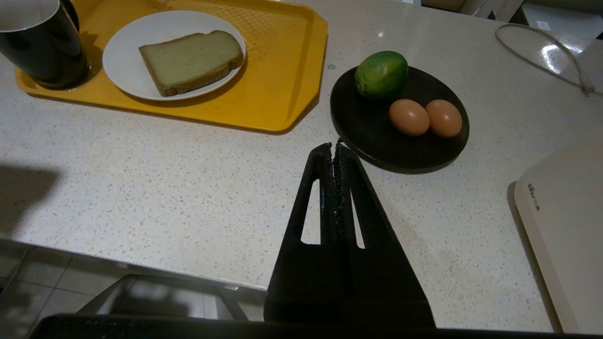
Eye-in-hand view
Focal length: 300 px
How much distance separates the camera from the spot at <261, 198>?
A: 15 cm
B: 23 cm
C: 57 cm
D: 36 cm

D

What's the depth to the spot at <399, 61>?
A: 114 cm
B: 68 cm
C: 25 cm
D: 41 cm

D

If I'm looking through this camera, how far away is the spot at <319, 62>?
A: 31 cm
B: 45 cm

B

What distance separates the spot at <91, 174> from the camera?
A: 36 cm
B: 19 cm

A

How far from the spot at <326, 104> is the spot at <399, 61>?
A: 7 cm
B: 12 cm

B

What's the distance from my viewpoint to the spot at <486, 308>?
A: 58 cm
B: 32 cm

B

How far away does the spot at <290, 77> sit from the point where this was shot?
A: 47 cm
B: 23 cm
C: 12 cm

A

